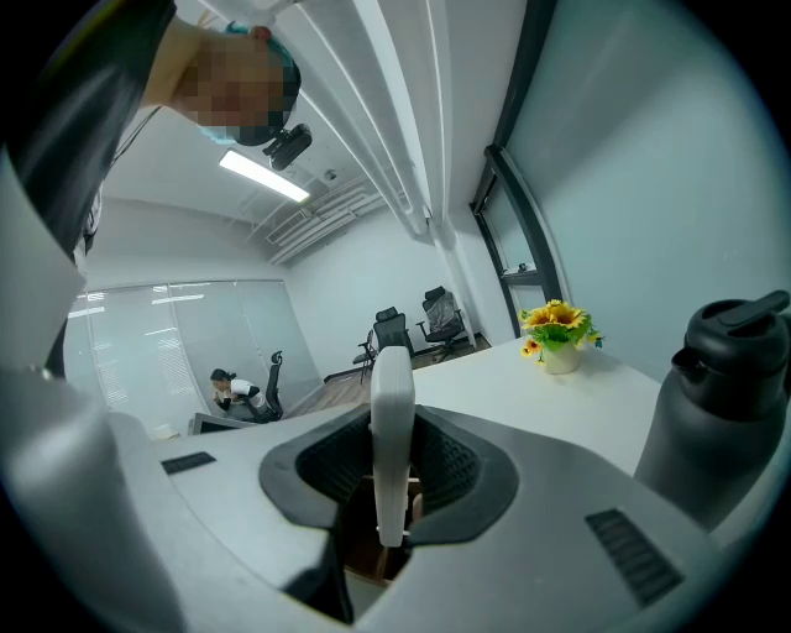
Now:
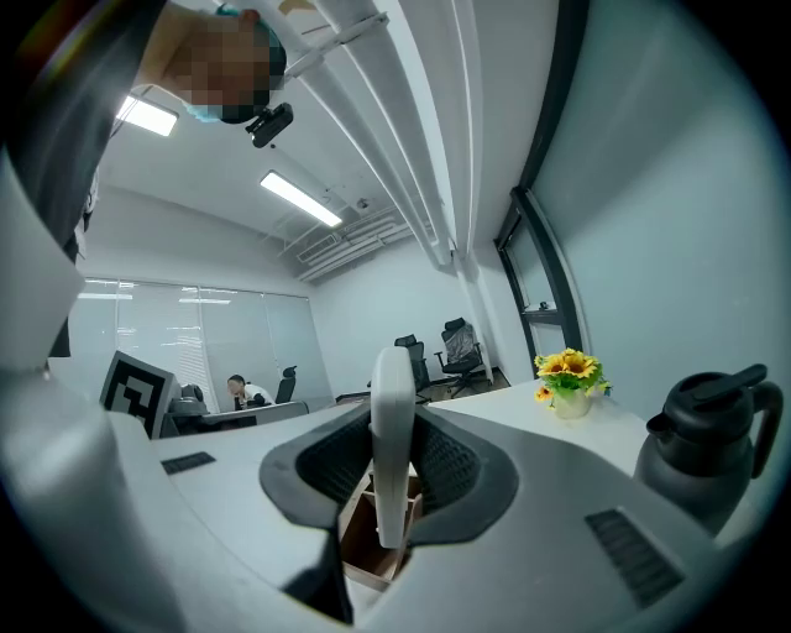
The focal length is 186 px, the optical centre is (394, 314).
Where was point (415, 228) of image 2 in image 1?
[388, 197]
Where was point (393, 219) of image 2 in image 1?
[364, 189]
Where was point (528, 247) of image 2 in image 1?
[505, 209]
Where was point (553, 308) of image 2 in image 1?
[532, 269]
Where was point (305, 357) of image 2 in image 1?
[288, 342]
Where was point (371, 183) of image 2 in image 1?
[339, 153]
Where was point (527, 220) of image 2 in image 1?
[502, 180]
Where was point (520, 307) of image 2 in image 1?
[499, 270]
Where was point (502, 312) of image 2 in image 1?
[481, 277]
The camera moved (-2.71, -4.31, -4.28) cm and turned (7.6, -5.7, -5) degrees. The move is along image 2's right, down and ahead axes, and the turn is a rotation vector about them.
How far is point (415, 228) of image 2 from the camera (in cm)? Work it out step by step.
Same point in image 1: (388, 197)
Lens distortion: too large to triangulate
Depth by eye ≈ 167.7 cm
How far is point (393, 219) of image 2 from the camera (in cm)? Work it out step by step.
Same point in image 1: (364, 189)
Lens distortion: too large to triangulate
Depth by eye ≈ 294.8 cm
